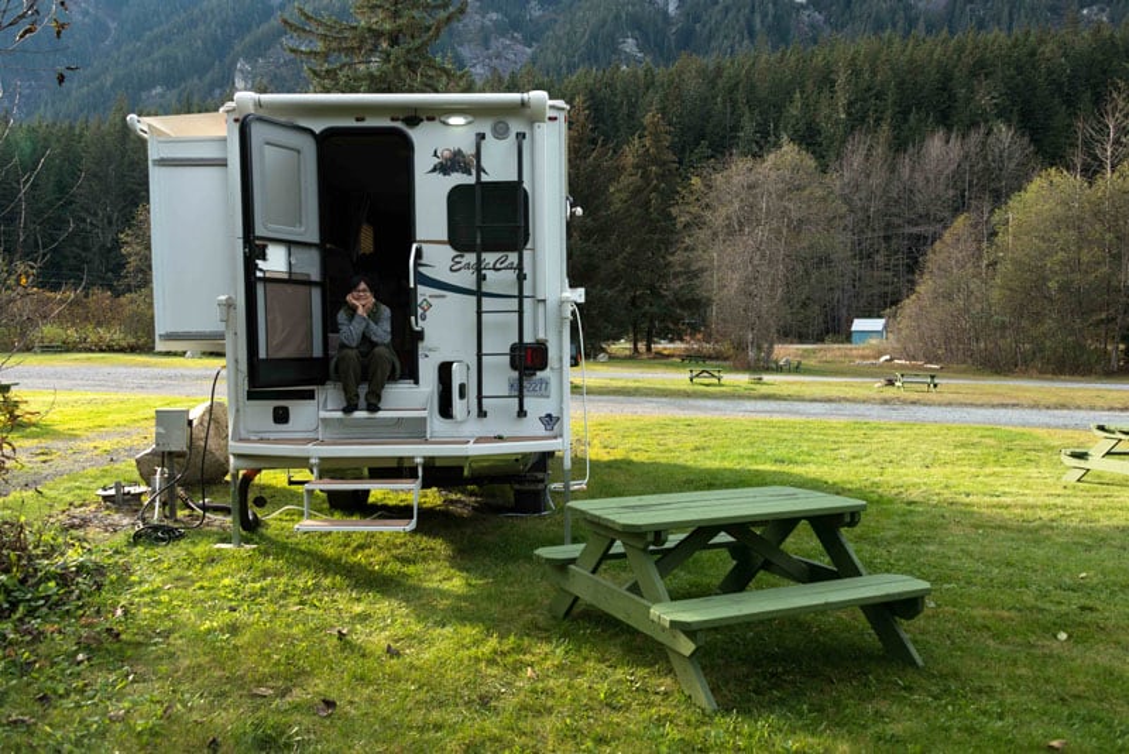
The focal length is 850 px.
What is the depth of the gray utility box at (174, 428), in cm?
619.9
